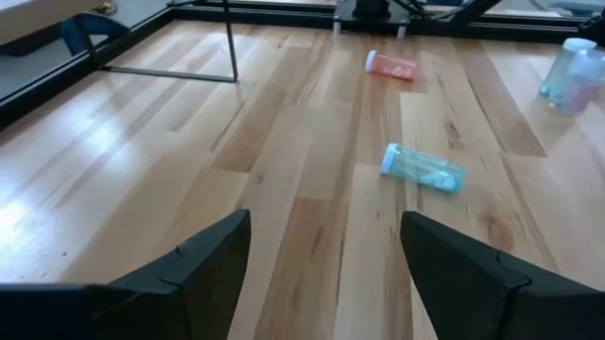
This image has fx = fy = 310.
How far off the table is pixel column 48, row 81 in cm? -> 1.6 cm.
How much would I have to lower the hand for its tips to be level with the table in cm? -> 9.4 cm.
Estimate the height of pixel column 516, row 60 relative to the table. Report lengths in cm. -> 0.0 cm.
